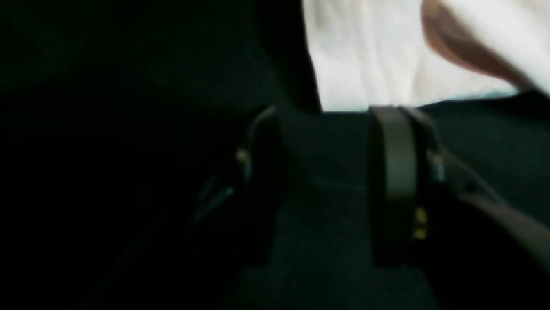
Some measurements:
<question>From the camera, how far is the point at (337, 63)? Answer in cm. A rough figure will do. Write numbers in words.</question>
<answer>fifteen centimetres</answer>
<question>Quick one: depth of the point at (225, 67)? Answer in cm. A rough figure will do. Write numbers in words.</question>
<answer>seventeen centimetres</answer>
<question>how much deeper in the frame is the point at (480, 3) than the point at (521, 230)
Answer in cm. A rough figure will do. Write numbers in words.</question>
<answer>seven centimetres</answer>
<question>Depth reading at the point at (271, 86)? Answer in cm. A rough figure will do. Write numbers in words.</question>
<answer>sixteen centimetres</answer>
<question>the camera and the point at (530, 156) more than 6 centimetres apart? Answer yes or no.</question>
<answer>yes</answer>
<question>Report the depth value at the point at (326, 164). Answer in cm. A rough figure will do. Write numbers in words.</question>
<answer>fifteen centimetres</answer>
